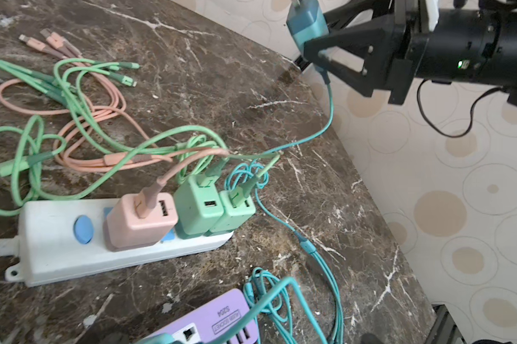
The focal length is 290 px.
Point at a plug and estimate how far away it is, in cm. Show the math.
Position in the image: (198, 202)
Opposite edges: (187, 177), (204, 232)
Span in the image = sqrt((204 - 187)**2 + (232 - 177)**2) = 58 px
Physical span ~ 4.8 cm
Distance from the camera = focal length * physical span / span in the image = 290 * 4.8 / 58 = 24.0 cm
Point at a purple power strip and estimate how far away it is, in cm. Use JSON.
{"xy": [223, 311], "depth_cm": 25.7}
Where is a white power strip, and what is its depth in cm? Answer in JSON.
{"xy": [56, 256], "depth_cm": 19.6}
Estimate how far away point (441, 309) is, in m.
0.664
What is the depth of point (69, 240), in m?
0.205
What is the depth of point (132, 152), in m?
0.251
